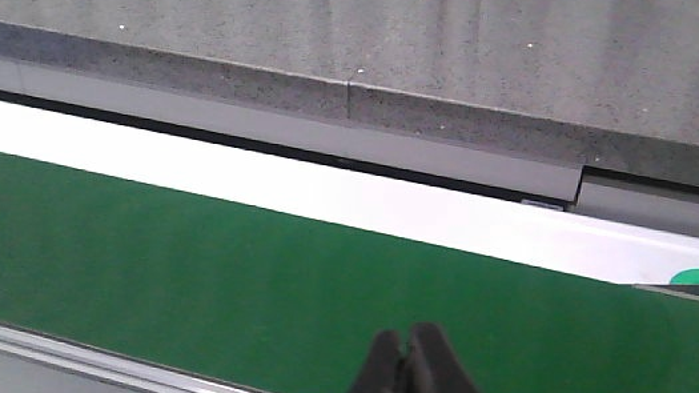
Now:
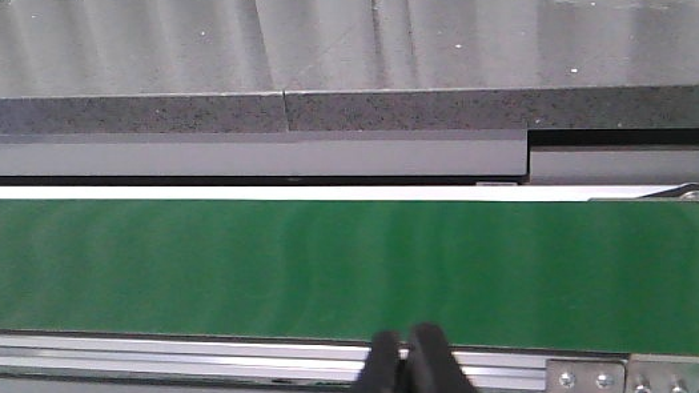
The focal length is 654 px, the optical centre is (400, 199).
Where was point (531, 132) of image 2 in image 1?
[588, 167]
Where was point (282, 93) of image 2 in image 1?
[347, 84]
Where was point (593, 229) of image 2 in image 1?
[632, 326]
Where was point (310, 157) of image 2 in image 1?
[364, 146]
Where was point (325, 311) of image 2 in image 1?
hidden
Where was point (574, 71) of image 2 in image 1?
[645, 111]
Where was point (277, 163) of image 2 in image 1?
[330, 144]
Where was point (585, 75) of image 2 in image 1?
[655, 119]
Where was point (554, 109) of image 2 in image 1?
[616, 152]
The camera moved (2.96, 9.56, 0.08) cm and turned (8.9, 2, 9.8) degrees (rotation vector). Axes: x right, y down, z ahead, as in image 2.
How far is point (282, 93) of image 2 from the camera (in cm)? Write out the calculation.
In image 1: (347, 84)
Lens distortion: small
Corrected for the turn = (347, 84) rotated by (-8.9, -2, -9.8) degrees = (315, 199)
Parallax in y = 199 − 93 = 106 px
Pixels from centre = 199 − 199 = 0 px
Depth = (focal length × move down − pixels from centre × move ahead) / parallax = (654 × 9.56 − 0 × 0.08) / 106 = (6252.24 − 0) / 106 = 6252.24 / 106 = 59.0 cm
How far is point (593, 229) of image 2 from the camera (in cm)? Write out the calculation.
In image 1: (632, 326)
Lens distortion: small
Corrected for the turn = (632, 326) rotated by (-8.9, -2, -9.8) degrees = (642, 391)
Parallax in y = 391 − 229 = 162 px
Pixels from centre = 391 − 199 = 192 px
Depth = (focal length × move down − pixels from centre × move ahead) / parallax = (654 × 9.56 − 192 × 0.08) / 162 = (6252.24 − 15.36) / 162 = 6236.88 / 162 = 38.5 cm
